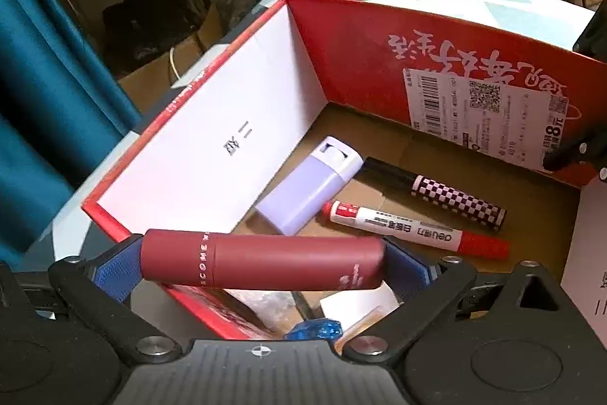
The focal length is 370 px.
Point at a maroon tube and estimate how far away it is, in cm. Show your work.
Pixel: (262, 259)
Opposite edges: (261, 290), (263, 234)
Apparent size = sqrt((263 - 261)^2 + (290 - 234)^2) = 56 px
Physical size: about 2.1 cm
Depth = focal length * physical size / apparent size = 370 * 2.1 / 56 = 13.9 cm
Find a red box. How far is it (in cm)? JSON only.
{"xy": [454, 53], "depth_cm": 20.8}
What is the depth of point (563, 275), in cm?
17.5
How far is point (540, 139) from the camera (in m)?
0.199
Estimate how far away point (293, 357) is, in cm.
5.7
